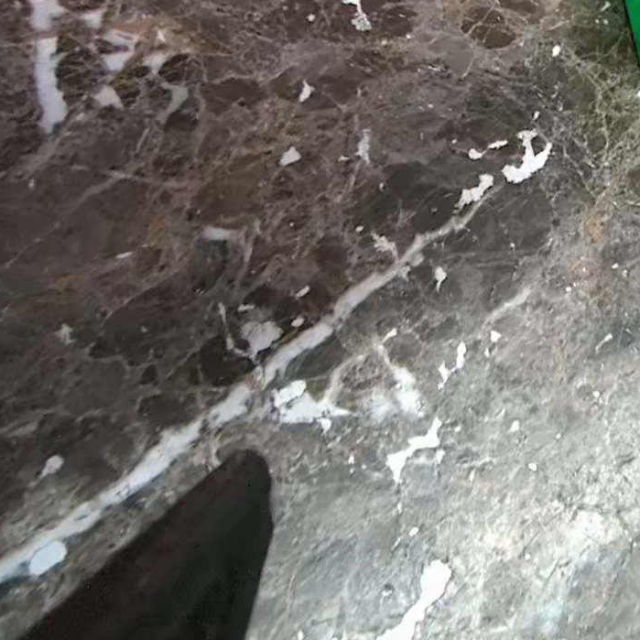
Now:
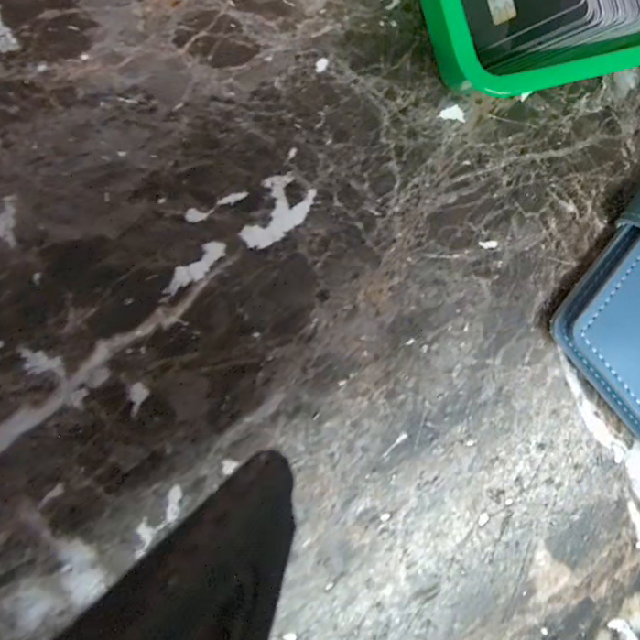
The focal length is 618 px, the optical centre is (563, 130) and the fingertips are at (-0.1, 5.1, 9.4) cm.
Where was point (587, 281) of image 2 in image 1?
out of view
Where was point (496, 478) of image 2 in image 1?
out of view
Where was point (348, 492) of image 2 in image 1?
[571, 370]
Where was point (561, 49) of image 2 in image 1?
out of view
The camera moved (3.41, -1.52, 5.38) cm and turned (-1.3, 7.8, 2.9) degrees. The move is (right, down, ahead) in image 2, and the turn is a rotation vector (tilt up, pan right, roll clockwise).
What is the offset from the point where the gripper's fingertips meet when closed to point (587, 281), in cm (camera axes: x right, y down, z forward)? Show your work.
Same point in image 1: out of view, so can't triangulate
Depth ≈ 20.1 cm
Right of the camera ≈ 0.8 cm
Down from the camera ≈ 4.6 cm
From the fingertips = (right, down, depth) − fingertips = (0.8, 4.6, 20.1) − (-0.1, 5.1, 9.4) = (0.9, -0.5, 10.7) cm
Is that point where the fingertips would close? no
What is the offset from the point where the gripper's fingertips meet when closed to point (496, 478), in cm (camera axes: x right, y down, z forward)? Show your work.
Same point in image 1: out of view, so can't triangulate
Depth ≈ 18.1 cm
Right of the camera ≈ -2.0 cm
Down from the camera ≈ 9.6 cm
From the fingertips = (right, down, depth) − fingertips = (-2.0, 9.6, 18.1) − (-0.1, 5.1, 9.4) = (-1.9, 4.5, 8.7) cm
Is that point where the fingertips would close? no
